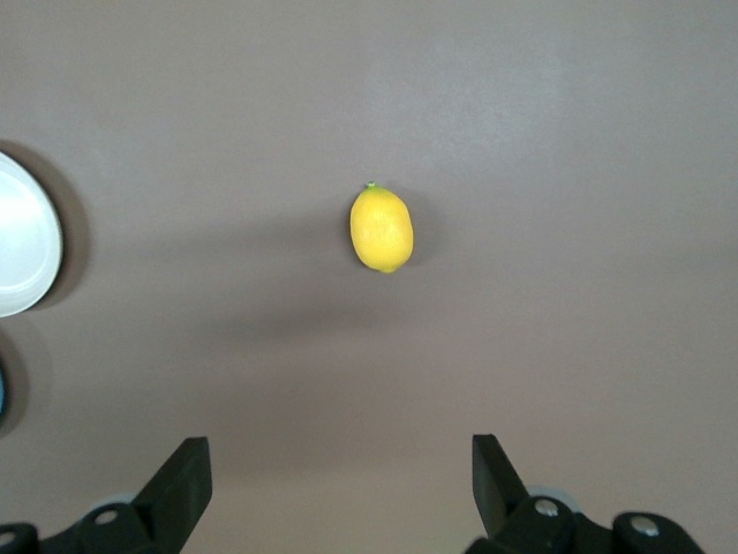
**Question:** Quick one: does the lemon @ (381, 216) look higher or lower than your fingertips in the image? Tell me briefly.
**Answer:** In the image, the lemon @ (381, 216) appears higher than the fingertips.

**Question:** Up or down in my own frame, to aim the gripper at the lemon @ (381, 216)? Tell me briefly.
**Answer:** It's up in the gripper's frame.

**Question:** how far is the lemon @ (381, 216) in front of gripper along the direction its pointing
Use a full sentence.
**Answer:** Ignoring sideways offset, the lemon @ (381, 216) is ahead of the fingertips along the tool axis by 0.275 metres.

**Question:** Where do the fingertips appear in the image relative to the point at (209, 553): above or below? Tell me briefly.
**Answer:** In the image, the fingertips are above the point at (209, 553).

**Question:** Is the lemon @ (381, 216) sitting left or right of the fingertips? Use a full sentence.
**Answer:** To line up with the lemon @ (381, 216), the gripper must shift right.

